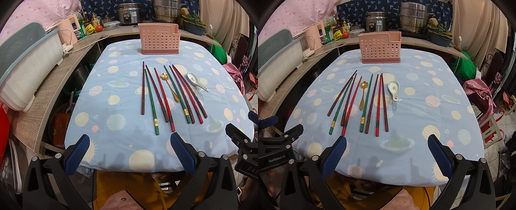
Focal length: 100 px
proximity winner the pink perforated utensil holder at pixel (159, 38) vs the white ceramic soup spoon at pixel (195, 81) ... The white ceramic soup spoon
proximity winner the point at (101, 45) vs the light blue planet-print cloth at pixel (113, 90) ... The light blue planet-print cloth at pixel (113, 90)
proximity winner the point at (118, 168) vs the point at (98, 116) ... The point at (118, 168)
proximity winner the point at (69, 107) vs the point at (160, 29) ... The point at (160, 29)
